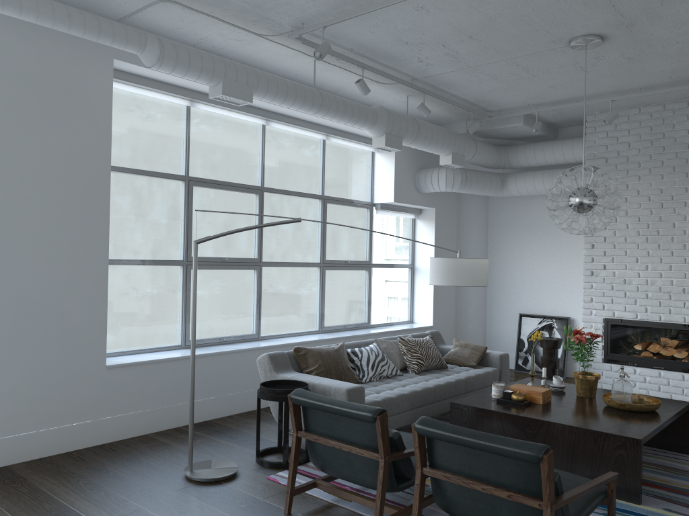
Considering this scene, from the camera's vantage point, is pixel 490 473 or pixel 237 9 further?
pixel 237 9

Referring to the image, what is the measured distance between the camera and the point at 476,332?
27.4ft

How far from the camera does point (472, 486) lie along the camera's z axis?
2653 mm

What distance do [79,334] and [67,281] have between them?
1.32 ft

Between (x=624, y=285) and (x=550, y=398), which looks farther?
(x=624, y=285)

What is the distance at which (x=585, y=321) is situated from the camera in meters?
6.95

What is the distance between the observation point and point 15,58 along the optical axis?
4.02 m

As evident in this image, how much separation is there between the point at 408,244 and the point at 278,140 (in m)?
20.5

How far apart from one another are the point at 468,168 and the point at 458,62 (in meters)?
2.40

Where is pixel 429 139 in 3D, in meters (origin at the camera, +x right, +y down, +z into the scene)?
(0.93, -1.30, 6.52)

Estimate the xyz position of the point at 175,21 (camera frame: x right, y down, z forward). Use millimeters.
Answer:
(-1286, -1803, 4535)

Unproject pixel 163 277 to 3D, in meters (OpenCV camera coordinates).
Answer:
(-5.94, 0.65, 19.63)

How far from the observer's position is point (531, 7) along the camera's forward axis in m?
4.16

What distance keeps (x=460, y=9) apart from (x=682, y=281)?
3.99 metres

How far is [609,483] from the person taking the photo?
3.03 metres

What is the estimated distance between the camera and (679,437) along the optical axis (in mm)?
4587

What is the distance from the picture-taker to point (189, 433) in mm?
3890

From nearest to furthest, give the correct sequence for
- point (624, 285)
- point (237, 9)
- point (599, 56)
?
point (237, 9) → point (599, 56) → point (624, 285)

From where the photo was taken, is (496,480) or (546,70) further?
(546,70)

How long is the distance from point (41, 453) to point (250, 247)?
19.3 meters

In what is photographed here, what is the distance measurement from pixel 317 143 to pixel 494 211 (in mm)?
18588

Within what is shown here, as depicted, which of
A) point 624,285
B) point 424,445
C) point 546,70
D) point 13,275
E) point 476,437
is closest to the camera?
point 476,437

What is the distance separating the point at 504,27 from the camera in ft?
14.8
